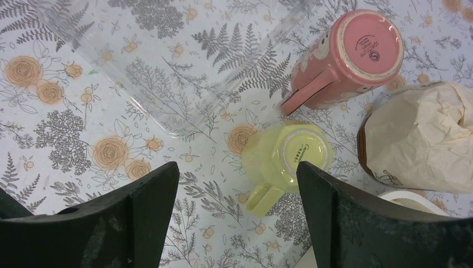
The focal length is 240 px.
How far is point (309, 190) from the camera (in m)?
0.125
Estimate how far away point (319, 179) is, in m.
0.111
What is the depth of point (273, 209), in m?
0.329
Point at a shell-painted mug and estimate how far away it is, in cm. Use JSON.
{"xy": [350, 63], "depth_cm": 24.2}
